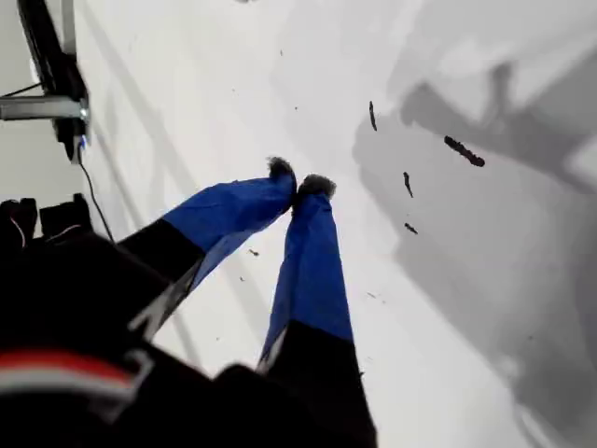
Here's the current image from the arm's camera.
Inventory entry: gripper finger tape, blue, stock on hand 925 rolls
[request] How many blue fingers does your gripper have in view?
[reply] Two fingers
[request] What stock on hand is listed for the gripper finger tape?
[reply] The stock on hand is listed as 925 rolls.
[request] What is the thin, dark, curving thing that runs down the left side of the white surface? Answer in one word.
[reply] Cable
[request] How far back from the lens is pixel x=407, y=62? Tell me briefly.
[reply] 12.8 centimeters from the camera.
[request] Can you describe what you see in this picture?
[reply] Two blue-wrapped gripper fingers with dark, worn tips are held close together over a white surface scattered with small dark marks or bits, with shadows falling across it.
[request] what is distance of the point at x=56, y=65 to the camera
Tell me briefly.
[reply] Its depth is about 78.9 centimeters.
